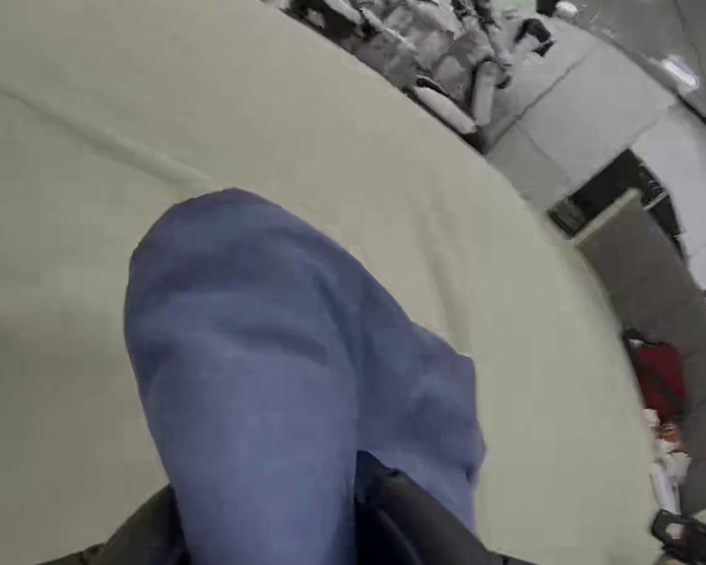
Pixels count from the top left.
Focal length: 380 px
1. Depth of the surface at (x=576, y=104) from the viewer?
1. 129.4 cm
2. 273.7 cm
2.
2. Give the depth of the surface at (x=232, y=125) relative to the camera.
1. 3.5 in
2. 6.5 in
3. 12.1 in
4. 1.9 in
3.
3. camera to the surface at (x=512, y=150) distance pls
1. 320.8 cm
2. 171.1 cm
1.
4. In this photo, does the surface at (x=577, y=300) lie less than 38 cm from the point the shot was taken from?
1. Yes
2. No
2.
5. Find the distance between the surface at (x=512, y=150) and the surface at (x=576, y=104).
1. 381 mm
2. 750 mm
2.
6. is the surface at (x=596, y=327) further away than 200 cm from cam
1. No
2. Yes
1.
